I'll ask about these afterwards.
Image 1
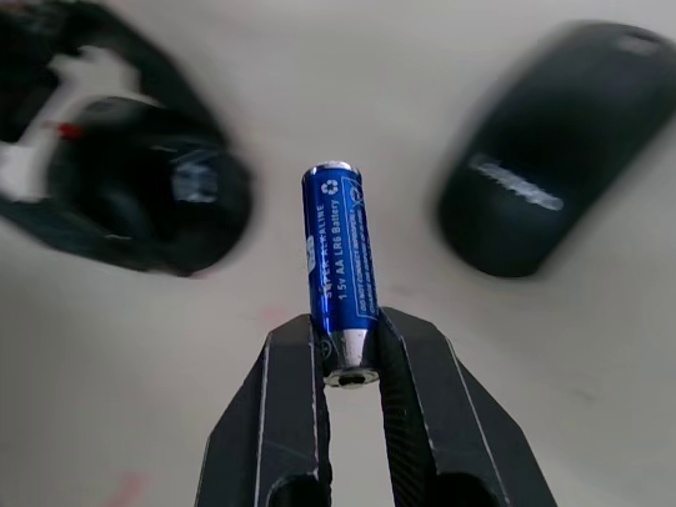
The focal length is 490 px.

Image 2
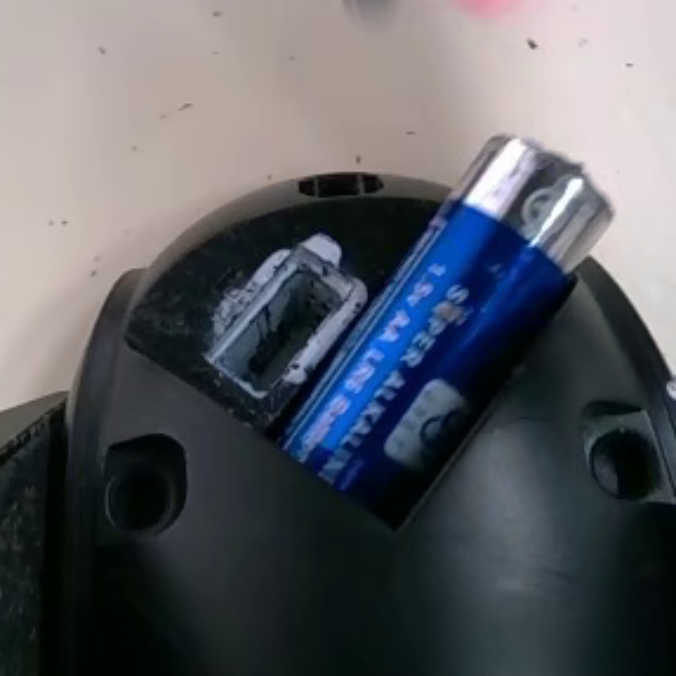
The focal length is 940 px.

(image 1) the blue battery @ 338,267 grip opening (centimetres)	1.3
